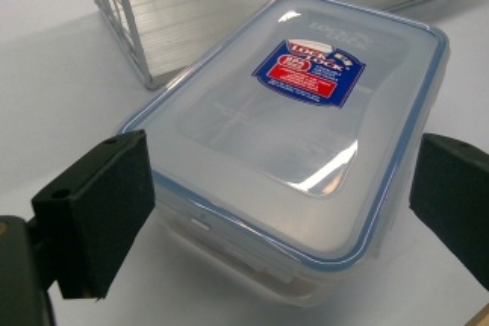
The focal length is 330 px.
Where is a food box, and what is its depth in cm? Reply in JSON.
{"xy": [295, 128], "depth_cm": 15.7}
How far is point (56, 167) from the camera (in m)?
0.22
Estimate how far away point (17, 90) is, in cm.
26.9
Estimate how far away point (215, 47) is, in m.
0.19
